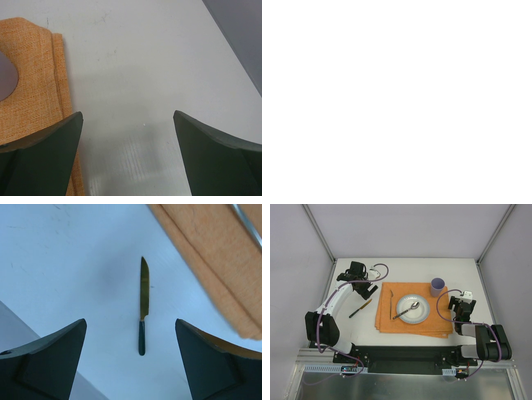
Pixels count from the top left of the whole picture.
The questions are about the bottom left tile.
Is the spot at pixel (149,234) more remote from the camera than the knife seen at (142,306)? No.
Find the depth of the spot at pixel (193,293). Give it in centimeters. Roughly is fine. It's about 26cm away.
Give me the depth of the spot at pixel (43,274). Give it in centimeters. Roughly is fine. Maybe 32cm.
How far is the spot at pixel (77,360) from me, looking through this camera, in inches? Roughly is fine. Around 5in.
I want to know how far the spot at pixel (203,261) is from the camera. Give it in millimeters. 233mm, roughly.
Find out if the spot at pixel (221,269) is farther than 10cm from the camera Yes.
